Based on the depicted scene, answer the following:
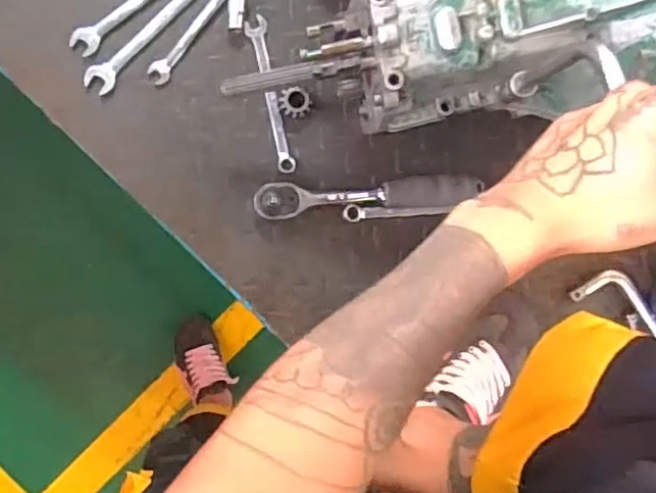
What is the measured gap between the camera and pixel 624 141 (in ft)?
1.148

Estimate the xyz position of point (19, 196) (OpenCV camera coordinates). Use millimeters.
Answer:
(-722, -117, 1405)

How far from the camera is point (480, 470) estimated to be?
0.527m

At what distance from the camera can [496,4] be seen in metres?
0.545

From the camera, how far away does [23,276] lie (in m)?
1.417

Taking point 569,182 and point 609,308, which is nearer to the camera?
point 569,182

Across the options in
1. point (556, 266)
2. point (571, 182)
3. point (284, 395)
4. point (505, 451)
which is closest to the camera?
point (284, 395)

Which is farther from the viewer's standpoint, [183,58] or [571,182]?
[183,58]

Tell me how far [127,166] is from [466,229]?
1.455 ft

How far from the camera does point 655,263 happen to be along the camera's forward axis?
78.0cm

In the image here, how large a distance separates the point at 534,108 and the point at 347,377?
0.401 metres

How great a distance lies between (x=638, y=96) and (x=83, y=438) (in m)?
1.347

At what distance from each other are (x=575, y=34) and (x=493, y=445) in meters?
0.336

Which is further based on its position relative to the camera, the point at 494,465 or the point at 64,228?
the point at 64,228

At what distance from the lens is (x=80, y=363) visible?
55.56 inches

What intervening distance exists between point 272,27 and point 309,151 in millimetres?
143

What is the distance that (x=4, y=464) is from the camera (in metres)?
1.342

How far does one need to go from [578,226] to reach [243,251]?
407 mm

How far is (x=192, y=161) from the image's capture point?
0.693 m

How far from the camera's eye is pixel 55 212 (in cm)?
142.5

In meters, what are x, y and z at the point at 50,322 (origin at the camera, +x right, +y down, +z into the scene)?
(-0.654, 0.179, 1.424)

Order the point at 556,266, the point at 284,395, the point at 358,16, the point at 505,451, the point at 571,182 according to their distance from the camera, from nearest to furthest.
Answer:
the point at 284,395 < the point at 571,182 < the point at 505,451 < the point at 358,16 < the point at 556,266

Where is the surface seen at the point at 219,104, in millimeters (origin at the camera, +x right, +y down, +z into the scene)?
(-121, -157, 694)
